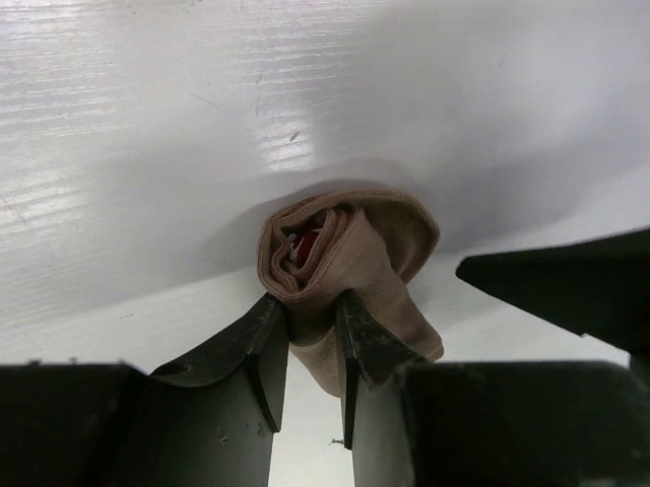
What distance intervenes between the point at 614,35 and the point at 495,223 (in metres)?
0.091

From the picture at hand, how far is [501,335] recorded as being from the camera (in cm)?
25.5

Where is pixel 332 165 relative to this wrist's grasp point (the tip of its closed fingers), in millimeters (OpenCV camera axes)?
(8, -48, 1)

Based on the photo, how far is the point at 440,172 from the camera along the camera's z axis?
6.70 inches

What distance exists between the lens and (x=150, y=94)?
11.7 centimetres

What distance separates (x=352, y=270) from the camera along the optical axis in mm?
142

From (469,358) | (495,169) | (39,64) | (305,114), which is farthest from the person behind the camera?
(469,358)

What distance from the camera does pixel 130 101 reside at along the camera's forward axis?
11.6 centimetres

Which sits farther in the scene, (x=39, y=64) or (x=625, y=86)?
(x=625, y=86)

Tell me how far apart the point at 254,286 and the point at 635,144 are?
20.6 cm

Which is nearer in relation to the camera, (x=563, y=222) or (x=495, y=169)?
(x=495, y=169)

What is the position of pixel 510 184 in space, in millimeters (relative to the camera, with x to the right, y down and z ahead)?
(87, -31, 188)

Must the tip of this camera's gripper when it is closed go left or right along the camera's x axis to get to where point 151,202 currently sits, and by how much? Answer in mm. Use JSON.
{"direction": "left", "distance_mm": 54}

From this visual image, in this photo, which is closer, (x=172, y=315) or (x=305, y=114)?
(x=305, y=114)

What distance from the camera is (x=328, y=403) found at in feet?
0.743

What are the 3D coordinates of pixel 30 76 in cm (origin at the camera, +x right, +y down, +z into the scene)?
(-8.0, -4.6, 10.5)

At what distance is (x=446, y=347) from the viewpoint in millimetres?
241

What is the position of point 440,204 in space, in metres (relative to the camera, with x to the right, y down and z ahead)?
(0.051, -0.020, 0.179)

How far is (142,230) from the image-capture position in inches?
5.43

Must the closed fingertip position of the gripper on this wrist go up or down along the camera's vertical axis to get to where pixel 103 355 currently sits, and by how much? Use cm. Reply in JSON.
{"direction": "down", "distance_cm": 2.7}

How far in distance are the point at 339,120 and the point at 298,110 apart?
16 millimetres

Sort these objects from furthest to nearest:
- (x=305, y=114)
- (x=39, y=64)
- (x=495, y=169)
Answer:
1. (x=495, y=169)
2. (x=305, y=114)
3. (x=39, y=64)

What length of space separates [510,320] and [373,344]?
19.4 cm

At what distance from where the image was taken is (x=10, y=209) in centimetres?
12.0

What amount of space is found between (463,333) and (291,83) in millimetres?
178

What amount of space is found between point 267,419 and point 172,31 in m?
0.106

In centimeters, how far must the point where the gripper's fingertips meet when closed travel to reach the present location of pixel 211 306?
4.6
